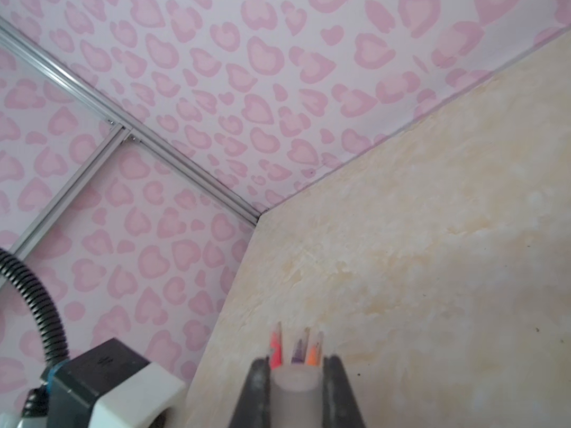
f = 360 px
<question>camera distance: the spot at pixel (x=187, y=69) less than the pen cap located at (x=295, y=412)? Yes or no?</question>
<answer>No</answer>
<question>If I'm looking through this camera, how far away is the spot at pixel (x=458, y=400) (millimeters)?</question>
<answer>300</answer>
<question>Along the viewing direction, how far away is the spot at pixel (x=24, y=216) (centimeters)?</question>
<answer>72.0</answer>
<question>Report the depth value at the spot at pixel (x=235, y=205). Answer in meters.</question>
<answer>0.970</answer>
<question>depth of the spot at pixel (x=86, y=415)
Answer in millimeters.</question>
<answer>143</answer>
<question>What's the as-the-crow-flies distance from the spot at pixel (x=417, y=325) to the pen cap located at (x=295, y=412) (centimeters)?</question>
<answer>32.4</answer>
